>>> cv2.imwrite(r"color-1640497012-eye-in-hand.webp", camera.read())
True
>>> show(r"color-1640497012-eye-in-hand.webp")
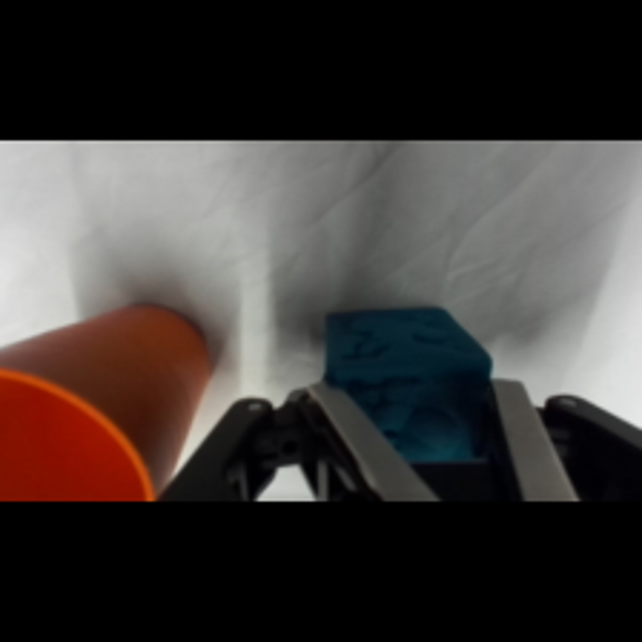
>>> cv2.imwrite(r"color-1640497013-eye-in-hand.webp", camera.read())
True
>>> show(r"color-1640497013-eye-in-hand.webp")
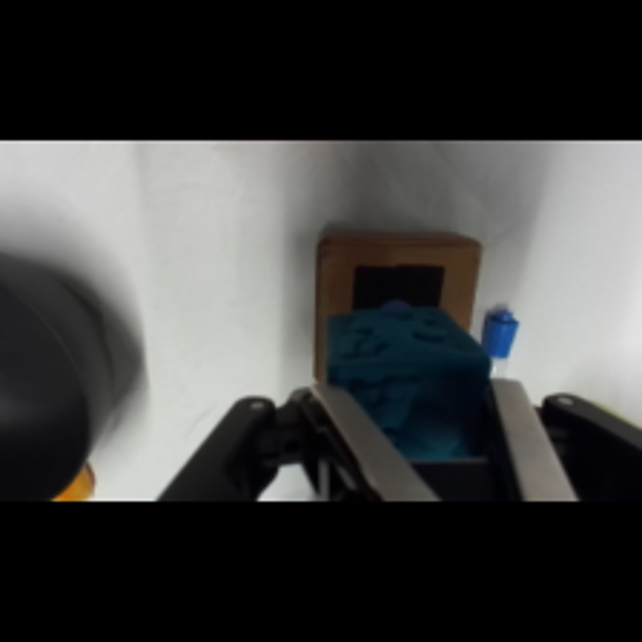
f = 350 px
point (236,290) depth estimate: 230 mm
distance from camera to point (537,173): 203 mm
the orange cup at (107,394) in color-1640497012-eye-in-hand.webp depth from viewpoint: 96 mm
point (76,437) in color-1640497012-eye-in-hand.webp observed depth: 150 mm
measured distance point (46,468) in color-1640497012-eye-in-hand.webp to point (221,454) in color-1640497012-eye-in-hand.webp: 98 mm
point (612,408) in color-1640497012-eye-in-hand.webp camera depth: 171 mm
